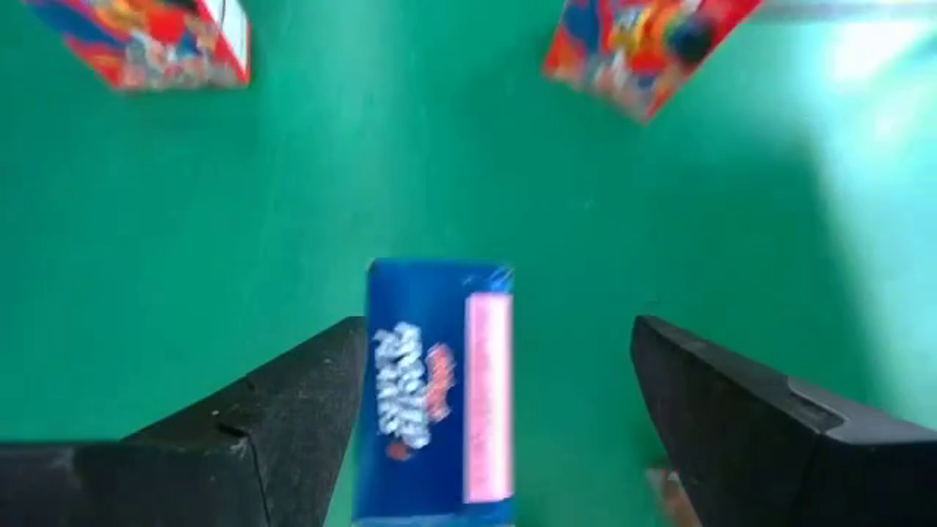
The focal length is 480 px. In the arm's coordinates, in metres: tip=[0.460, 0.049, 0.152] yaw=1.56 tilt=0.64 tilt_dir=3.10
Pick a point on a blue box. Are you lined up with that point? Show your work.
Blue box: pixel (441, 387)
Spot straight below the gripper: (500, 350)
Error right in the image ≈ -0.016 m
Error up in the image ≈ -0.009 m
Image right, in the arm's axes = (cos(yaw), sin(yaw)) = (cos(1.56), sin(1.56)) = (0.011, 1.000)
Image up, in the arm's axes = (-sin(yaw), cos(yaw)) = (-1.000, 0.011)
Move = error right · image right + error up · image up = -0.016 · (0.011, 1.000) + (-0.009) · (-1.000, 0.011) = (0.009, -0.016) m
New position = tip + move = (0.460, 0.049) + (0.009, -0.016) = (0.469, 0.033) m
Length of the move = √(0.009² + (-0.016)²) = 0.018 m
Lined up (within 0.02 m)? 0.018 < 0.02, so yes
